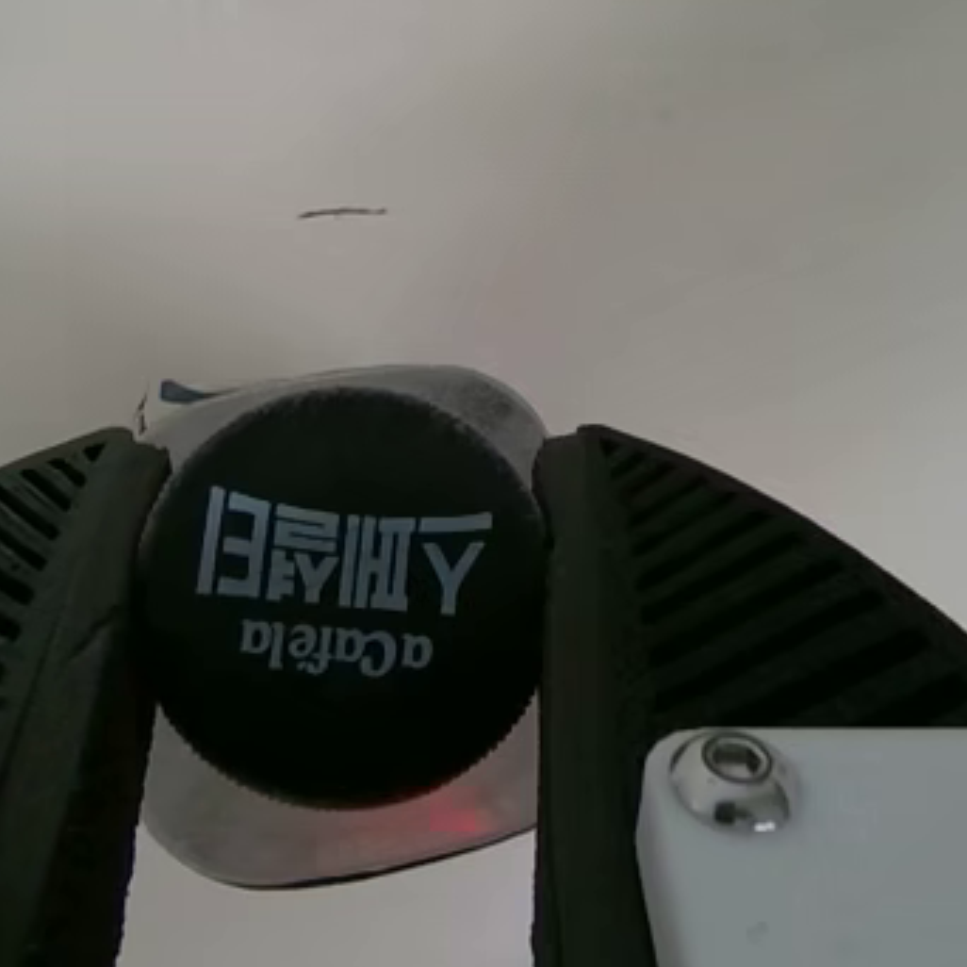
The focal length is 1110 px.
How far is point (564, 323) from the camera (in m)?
0.304
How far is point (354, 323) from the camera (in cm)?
29.8
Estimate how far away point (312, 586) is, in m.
0.104
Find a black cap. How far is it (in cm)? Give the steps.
Pixel: (346, 547)
Endpoints: (343, 388), (343, 804)
Span in the image = 804 - 388 = 416 px
Real span: about 3.9 cm
Distance from the camera = focal length * real span / span in the image = 1110 * 3.9 / 416 = 10.4 cm
